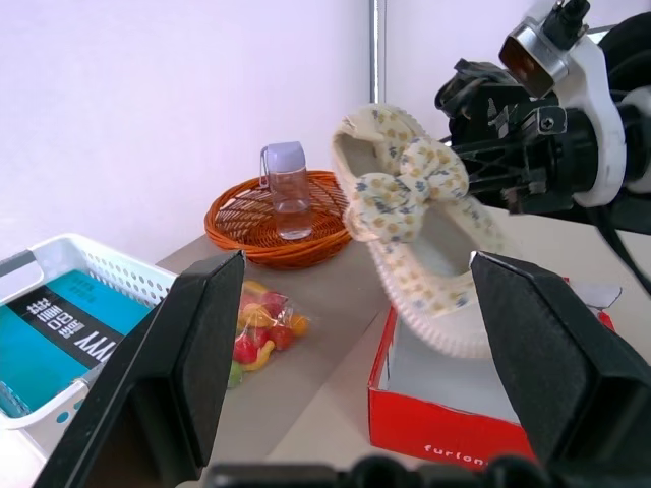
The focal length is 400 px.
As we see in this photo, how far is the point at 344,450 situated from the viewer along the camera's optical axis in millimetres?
328

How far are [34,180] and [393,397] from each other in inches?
21.10

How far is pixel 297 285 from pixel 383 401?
0.843 feet

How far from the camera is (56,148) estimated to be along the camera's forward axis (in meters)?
0.537

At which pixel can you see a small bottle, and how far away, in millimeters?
[288, 185], 555 millimeters

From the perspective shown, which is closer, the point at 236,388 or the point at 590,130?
the point at 590,130

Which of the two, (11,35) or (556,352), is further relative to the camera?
(11,35)

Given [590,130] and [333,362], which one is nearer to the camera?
[590,130]

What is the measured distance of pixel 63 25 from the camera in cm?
51.1

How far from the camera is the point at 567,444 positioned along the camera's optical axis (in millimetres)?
66

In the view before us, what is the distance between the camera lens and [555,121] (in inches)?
8.50

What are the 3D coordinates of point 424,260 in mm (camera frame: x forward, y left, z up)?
(244, -61, -9)

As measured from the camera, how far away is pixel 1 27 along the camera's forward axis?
1.521 feet

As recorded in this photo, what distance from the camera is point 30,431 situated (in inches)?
9.72

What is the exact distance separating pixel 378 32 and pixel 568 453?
3.829 feet

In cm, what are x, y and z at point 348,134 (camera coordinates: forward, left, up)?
(26.0, -1.5, 7.3)

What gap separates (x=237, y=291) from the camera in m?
0.099

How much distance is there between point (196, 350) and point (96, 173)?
62.7cm

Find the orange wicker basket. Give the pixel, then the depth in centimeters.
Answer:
[268, 215], 64.8 centimeters
